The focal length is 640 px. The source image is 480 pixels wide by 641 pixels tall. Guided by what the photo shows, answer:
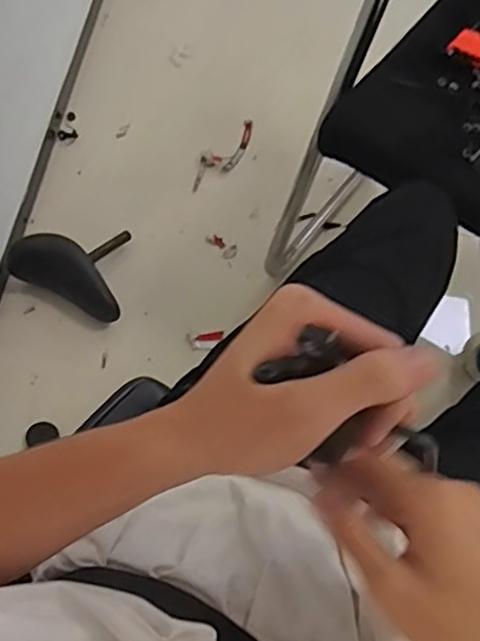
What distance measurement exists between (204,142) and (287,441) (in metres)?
1.24

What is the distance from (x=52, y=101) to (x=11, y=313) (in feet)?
1.55

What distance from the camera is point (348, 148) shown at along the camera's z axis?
34.74 inches

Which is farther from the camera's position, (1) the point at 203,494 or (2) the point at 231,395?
(1) the point at 203,494

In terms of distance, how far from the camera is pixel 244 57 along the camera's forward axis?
62.28 inches

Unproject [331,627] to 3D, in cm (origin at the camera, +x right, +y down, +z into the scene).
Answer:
(5.3, 17.8, 36.2)

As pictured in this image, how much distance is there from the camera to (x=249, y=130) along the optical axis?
1.46m

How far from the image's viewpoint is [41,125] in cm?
129.5

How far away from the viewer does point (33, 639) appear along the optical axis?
29.6 cm

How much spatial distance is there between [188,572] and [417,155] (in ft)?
2.18

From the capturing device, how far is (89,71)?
1.52m

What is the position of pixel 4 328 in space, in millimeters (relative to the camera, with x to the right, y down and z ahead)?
(-444, 15, 1162)

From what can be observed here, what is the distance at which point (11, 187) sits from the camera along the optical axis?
118.4cm

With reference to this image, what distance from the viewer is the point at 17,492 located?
1.057ft

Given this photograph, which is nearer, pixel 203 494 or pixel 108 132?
pixel 203 494

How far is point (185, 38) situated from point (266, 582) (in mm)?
1509

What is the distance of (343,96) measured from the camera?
2.891ft

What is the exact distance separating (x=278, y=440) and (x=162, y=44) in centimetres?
151.5

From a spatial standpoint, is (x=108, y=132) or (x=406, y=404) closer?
(x=406, y=404)

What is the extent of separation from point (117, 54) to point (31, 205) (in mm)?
504

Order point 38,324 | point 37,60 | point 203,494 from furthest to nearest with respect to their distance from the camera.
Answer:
point 37,60, point 38,324, point 203,494

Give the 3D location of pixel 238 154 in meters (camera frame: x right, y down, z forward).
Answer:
(-0.009, -0.351, 1.417)

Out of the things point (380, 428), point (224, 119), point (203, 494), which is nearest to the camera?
point (380, 428)
